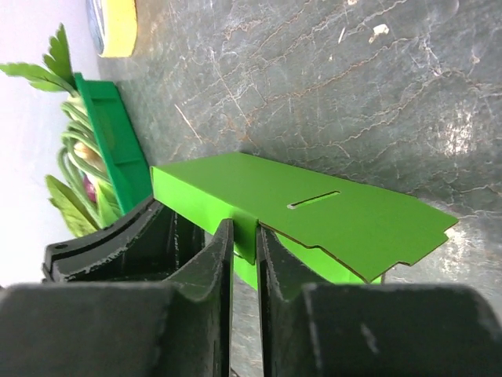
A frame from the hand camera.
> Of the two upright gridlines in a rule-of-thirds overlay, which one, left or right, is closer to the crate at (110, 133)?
left
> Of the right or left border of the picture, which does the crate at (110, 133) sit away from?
right
